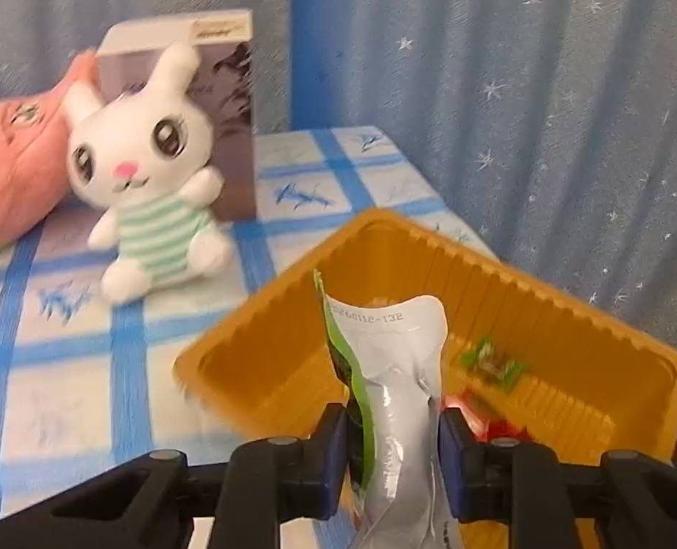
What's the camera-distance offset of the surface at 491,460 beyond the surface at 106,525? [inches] 1.5
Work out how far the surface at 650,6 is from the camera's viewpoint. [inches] 23.3
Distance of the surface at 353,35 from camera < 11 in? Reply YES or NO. NO.
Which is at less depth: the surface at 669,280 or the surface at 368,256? surface at 368,256
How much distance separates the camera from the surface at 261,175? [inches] 23.5
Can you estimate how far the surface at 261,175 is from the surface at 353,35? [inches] 9.0
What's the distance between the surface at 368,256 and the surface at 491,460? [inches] 12.6
